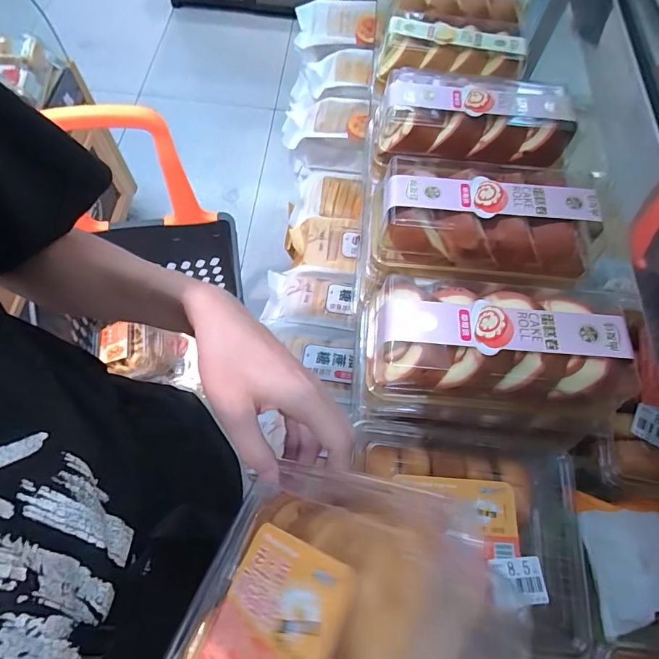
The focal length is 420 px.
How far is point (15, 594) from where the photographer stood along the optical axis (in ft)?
0.659

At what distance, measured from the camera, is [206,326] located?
0.848 ft

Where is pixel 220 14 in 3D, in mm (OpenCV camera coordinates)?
(-511, -1480, 1974)

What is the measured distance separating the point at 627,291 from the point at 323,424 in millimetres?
343

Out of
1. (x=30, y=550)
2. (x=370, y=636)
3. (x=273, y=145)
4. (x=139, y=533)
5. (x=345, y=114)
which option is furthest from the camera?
(x=273, y=145)

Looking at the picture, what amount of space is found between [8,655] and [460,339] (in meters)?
0.324

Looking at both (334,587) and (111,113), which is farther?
(111,113)

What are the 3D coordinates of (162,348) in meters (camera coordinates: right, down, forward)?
(-0.387, 0.044, 0.975)

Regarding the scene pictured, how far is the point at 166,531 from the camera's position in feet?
1.035

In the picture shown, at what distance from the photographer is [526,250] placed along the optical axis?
37.1 cm

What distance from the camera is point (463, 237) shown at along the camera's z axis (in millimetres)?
367

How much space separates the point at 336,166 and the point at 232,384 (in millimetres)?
647

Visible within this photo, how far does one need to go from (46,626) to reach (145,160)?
1.711 meters

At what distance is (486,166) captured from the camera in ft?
1.254

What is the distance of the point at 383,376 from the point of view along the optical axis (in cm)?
33.1

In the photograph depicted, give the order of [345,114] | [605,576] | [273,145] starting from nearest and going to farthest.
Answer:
[605,576], [345,114], [273,145]

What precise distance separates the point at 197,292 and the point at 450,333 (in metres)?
0.182

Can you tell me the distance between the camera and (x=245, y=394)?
0.829 ft

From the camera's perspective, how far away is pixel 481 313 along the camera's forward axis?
12.62 inches

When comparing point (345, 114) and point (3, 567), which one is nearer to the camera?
point (3, 567)

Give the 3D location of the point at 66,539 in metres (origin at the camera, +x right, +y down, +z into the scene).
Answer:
(-0.154, 0.123, 0.246)

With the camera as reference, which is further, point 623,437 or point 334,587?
point 623,437

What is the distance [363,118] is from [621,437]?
0.633m
